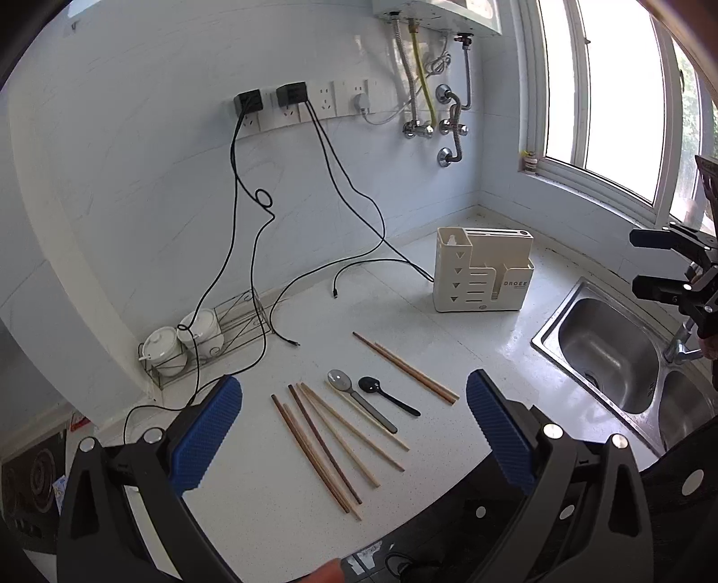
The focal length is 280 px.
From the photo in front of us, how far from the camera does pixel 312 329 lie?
0.594 meters

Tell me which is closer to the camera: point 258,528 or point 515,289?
point 258,528

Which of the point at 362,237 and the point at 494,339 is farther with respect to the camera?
the point at 362,237

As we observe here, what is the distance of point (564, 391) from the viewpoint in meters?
0.388

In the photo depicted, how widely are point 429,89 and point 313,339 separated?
72.7 centimetres

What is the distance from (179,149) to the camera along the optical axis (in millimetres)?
377

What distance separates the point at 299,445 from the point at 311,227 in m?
0.475

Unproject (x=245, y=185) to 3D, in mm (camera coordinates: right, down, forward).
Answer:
(-224, -237, 496)

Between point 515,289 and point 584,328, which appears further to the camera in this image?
point 584,328

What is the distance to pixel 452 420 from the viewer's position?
0.397 meters

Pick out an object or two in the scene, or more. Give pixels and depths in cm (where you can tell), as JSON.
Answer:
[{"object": "grey spoon", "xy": [359, 399], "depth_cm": 44.5}, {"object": "cream utensil holder", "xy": [481, 275], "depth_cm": 50.8}, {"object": "steel double sink", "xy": [614, 354]}, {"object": "white counter", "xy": [471, 354], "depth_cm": 49.1}, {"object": "black spoon", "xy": [387, 398], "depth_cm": 44.7}]

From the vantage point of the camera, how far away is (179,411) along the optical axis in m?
0.446

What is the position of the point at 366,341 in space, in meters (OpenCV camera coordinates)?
(0.022, 0.081, 0.549)

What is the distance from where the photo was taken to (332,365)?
516 mm

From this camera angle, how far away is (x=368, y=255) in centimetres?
77.8

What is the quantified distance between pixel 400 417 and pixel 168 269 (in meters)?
0.539

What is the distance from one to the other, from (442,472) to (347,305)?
41.9 centimetres

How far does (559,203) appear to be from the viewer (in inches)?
25.81
